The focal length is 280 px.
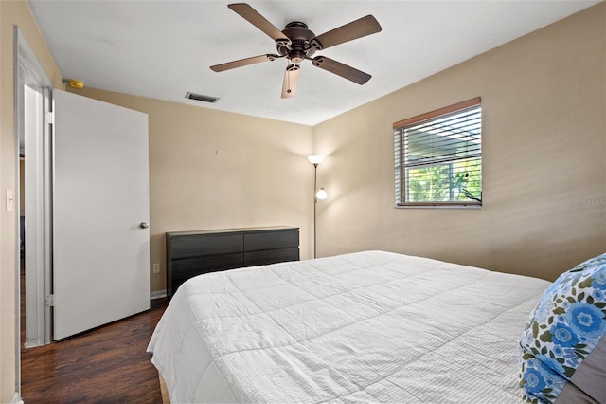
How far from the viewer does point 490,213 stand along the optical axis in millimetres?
2416

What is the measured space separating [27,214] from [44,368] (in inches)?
46.9

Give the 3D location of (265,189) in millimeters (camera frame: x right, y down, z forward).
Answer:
(-556, -190, 4219)

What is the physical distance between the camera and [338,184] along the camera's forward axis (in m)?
4.15

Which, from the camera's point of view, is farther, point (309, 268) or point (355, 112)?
point (355, 112)

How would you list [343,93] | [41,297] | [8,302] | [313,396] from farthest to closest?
[343,93]
[41,297]
[8,302]
[313,396]

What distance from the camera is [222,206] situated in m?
3.88

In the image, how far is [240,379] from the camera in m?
0.80

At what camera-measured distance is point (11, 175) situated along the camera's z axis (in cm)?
159

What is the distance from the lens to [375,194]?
3.52 m

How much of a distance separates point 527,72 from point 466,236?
54.7 inches

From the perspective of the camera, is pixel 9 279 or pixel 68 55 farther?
pixel 68 55

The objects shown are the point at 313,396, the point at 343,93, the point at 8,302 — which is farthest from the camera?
the point at 343,93

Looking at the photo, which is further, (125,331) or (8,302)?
(125,331)

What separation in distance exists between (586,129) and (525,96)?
48 cm

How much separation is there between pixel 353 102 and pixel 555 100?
2.01 metres

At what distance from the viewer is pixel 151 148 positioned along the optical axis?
3.40 m

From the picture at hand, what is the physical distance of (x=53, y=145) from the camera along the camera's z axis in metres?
2.40

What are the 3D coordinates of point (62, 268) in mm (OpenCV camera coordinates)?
(-2055, 569, 2422)

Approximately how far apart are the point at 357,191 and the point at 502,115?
71.6 inches

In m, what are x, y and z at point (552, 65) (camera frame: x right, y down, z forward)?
(1.81, -0.98, 2.06)

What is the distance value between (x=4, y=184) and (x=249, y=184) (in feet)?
8.95

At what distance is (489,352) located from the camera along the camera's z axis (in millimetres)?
930
